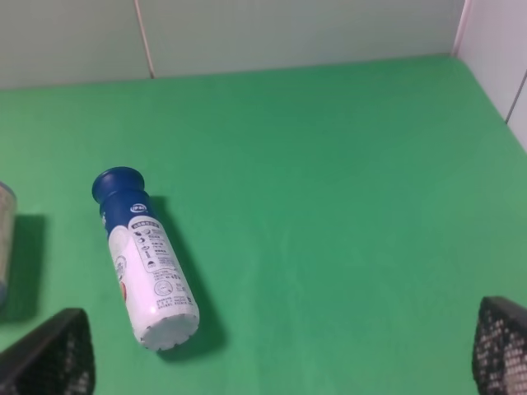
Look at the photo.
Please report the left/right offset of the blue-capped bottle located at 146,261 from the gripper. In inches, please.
Something like 3.5 inches to the left.
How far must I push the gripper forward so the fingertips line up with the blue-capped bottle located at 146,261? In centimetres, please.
24.9 centimetres or so.
